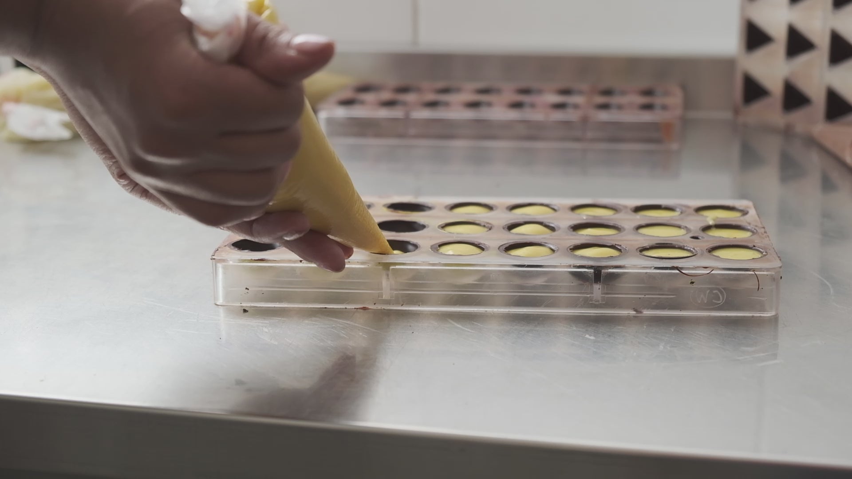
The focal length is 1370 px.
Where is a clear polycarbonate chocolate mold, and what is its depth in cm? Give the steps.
Pixel: (528, 261)
Opposite edges: (217, 269), (775, 252)
Size in pixels = sqrt((775 - 217)**2 + (269 - 252)**2) = 558 px
True size ~ 27.3 cm
Distance = focal length * true size / size in pixels = 1370 * 27.3 / 558 = 67.0 cm
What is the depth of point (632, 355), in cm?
61.5
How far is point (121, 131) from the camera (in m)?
0.538
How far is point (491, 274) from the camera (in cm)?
66.2
